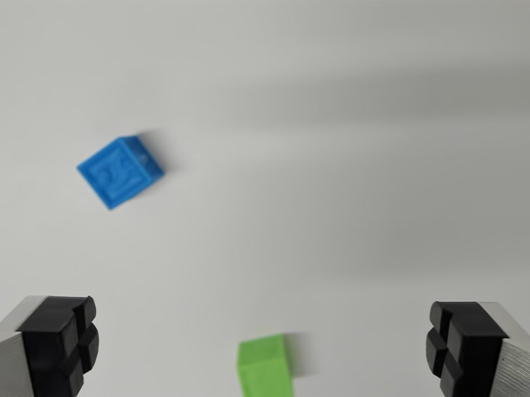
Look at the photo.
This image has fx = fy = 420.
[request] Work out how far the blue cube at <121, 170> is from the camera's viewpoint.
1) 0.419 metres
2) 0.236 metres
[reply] 1
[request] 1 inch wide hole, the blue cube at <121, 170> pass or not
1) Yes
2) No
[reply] 2
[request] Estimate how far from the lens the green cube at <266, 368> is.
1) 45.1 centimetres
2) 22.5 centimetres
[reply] 1
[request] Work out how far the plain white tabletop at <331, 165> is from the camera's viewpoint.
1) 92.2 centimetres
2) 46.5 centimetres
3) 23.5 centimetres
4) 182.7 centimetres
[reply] 2
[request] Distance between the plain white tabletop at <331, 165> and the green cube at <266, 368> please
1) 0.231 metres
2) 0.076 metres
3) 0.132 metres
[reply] 1
